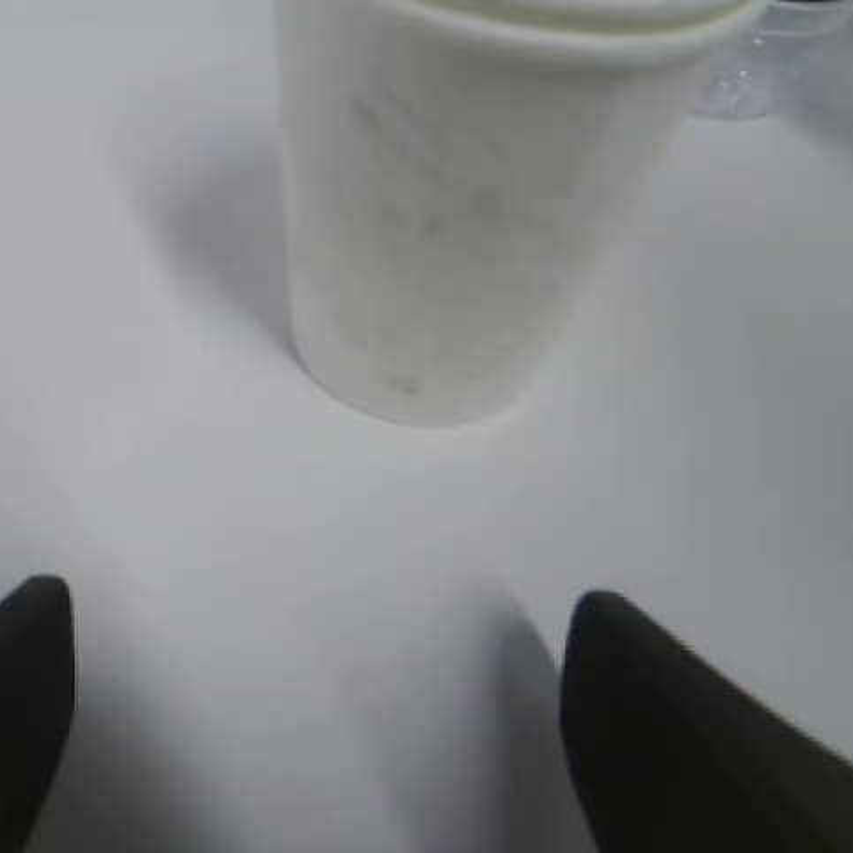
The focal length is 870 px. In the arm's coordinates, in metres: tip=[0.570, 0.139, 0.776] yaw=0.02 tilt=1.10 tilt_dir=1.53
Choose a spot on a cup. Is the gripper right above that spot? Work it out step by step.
Cup: at (473, 215)
Spot straight below the gripper: (322, 648)
Offset right in the picture: about 0.015 m
Offset up in the picture: about 0.039 m
Picture right, in the arm's axes = (cos(yaw), sin(yaw)) = (cos(0.02), sin(0.02)) = (1.000, 0.020)
Picture up, in the arm's axes = (-sin(yaw), cos(yaw)) = (-0.020, 1.000)
Move = offset right * picture right + offset up * picture up = 0.015 * (1.000, 0.020) + 0.039 * (-0.020, 1.000) = (0.014, 0.039) m
Target = tip + move = (0.570, 0.139) + (0.014, 0.039) = (0.584, 0.178) m
Distance to move = sqrt(0.014^2 + 0.039^2) = 0.041 m
Lined up (within 0.02 m)? 0.041 >= 0.02, so no
